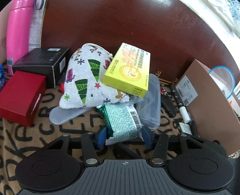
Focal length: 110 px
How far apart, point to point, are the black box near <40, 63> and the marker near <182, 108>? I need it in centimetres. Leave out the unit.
32.5
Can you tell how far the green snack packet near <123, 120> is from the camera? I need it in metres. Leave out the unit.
0.161
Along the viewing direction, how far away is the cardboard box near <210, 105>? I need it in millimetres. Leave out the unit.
207
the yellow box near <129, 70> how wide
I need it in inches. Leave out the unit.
2.6
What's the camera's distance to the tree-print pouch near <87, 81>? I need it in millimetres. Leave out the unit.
157
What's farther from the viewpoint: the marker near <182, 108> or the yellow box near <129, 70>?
marker
